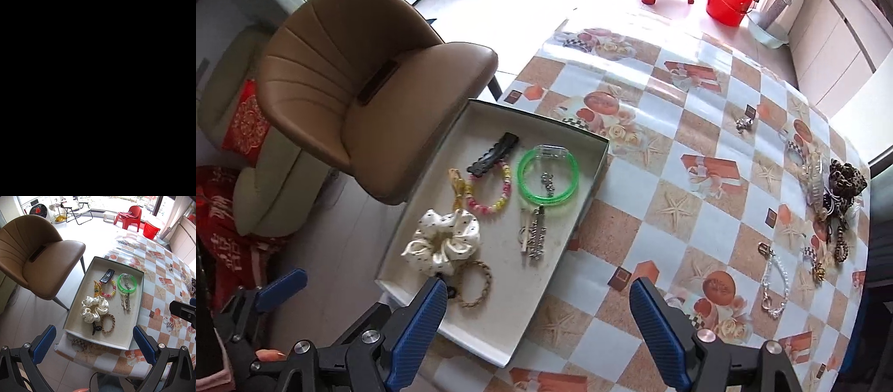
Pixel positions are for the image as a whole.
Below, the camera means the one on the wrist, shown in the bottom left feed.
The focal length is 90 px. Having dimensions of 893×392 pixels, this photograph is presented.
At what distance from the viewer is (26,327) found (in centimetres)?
78.2

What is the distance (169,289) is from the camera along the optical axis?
1.158ft

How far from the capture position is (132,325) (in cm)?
28.9

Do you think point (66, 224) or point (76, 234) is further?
point (66, 224)

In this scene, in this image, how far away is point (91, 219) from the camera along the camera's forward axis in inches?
61.70

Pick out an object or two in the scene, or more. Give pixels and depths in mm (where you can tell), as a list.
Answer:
- brown padded chair [37,255]: 559 mm
- green bangle [127,286]
- black hair clip [107,275]: 345 mm
- white polka-dot scrunchie [94,310]: 285 mm
- bead bracelet [108,289]
- shallow grey tray [141,301]: 290 mm

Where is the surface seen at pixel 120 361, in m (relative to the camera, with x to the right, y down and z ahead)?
(0.077, 0.218, 0.241)

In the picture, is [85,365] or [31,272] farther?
[31,272]

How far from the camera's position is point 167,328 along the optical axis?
28.4 centimetres

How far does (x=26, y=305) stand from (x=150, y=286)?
121.5 cm

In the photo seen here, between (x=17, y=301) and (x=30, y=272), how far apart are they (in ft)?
2.39

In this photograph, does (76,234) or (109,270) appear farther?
(76,234)

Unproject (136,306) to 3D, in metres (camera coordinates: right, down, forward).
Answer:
(0.141, 0.045, 0.313)

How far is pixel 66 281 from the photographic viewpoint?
0.99 meters

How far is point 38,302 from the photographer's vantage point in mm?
898

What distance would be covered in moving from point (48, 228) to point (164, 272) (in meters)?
0.83

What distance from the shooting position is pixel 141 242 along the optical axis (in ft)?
1.49

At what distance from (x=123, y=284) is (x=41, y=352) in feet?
1.08
